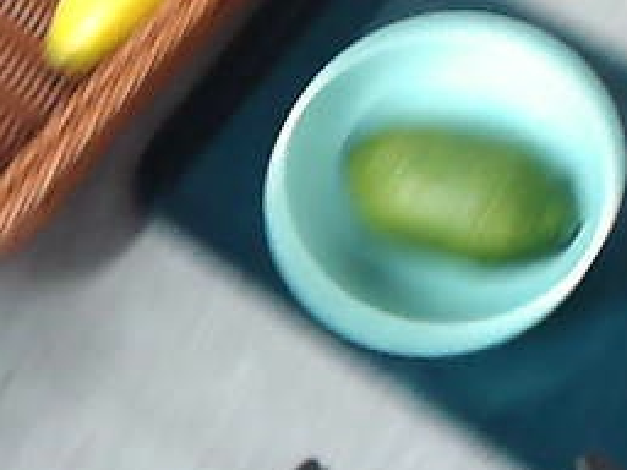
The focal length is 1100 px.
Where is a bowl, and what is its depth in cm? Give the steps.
Pixel: (481, 72)
Edges: (326, 67), (560, 300)
Size in the image = sqrt((560 - 326)^2 + (300 - 67)^2) = 330 px
True size: about 11.9 cm
Depth = focal length * true size / size in the image = 1100 * 11.9 / 330 = 39.7 cm
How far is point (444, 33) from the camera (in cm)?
40.1
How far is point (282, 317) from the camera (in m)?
0.430
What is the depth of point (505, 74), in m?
0.401
